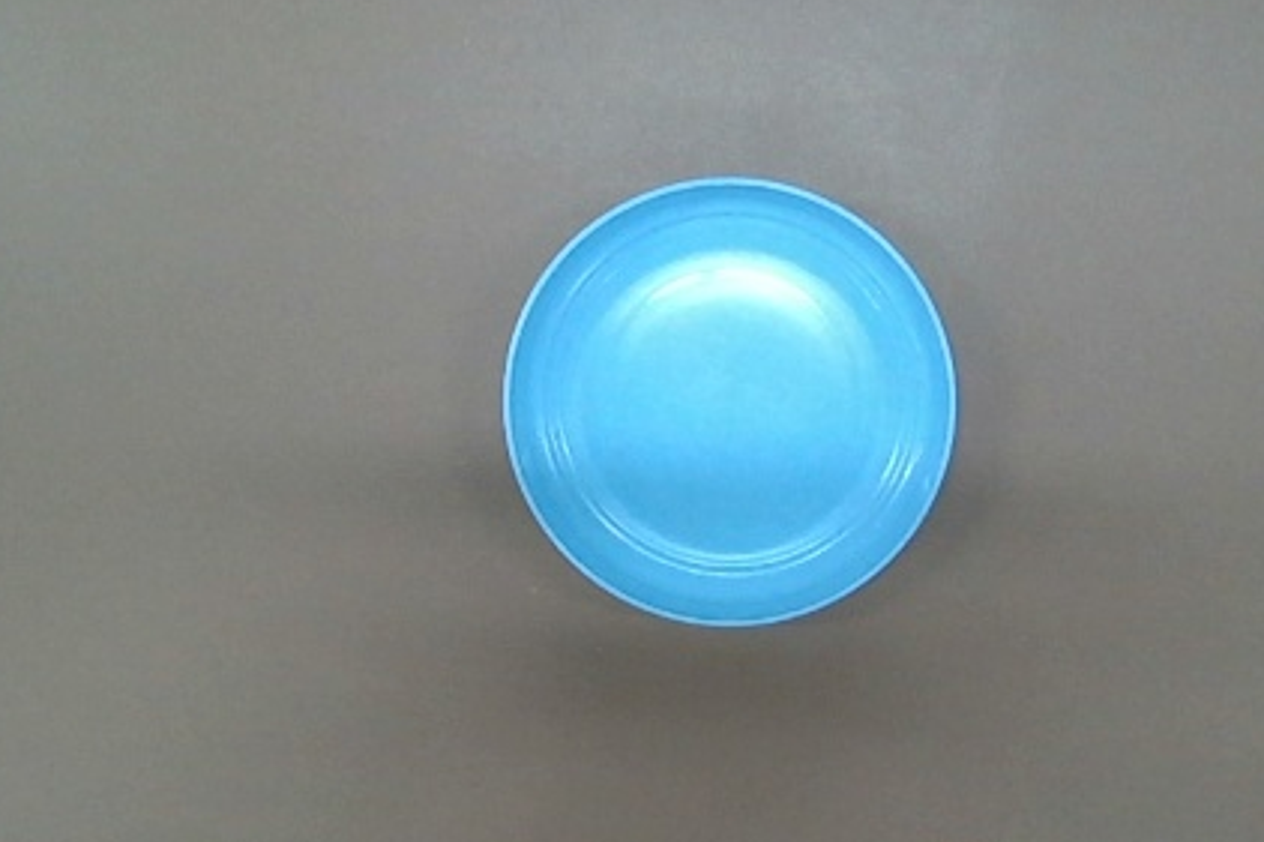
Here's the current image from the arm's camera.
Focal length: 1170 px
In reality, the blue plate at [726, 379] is 7.8 in wide.
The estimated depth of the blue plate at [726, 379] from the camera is 20.7 in.
